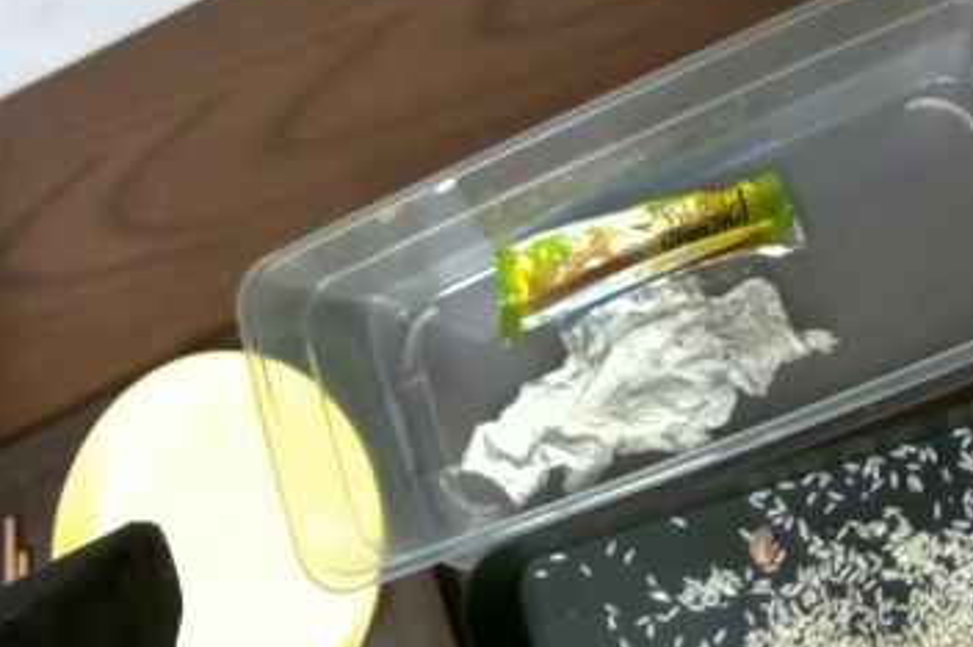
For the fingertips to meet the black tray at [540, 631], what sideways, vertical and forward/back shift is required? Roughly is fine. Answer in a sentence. Measured from the fingertips in the gripper frame, the black tray lies 32 mm left, 237 mm down and 225 mm forward.
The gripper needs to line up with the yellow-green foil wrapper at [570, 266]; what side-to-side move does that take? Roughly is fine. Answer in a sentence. Centering the tool tip on the yellow-green foil wrapper calls for a sideways translation of 19 mm left.
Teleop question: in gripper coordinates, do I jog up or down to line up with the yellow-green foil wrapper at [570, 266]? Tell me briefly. The gripper should go down.
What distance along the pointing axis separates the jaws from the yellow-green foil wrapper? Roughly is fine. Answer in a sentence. The axial distance from the jaws to the yellow-green foil wrapper is 293 mm.
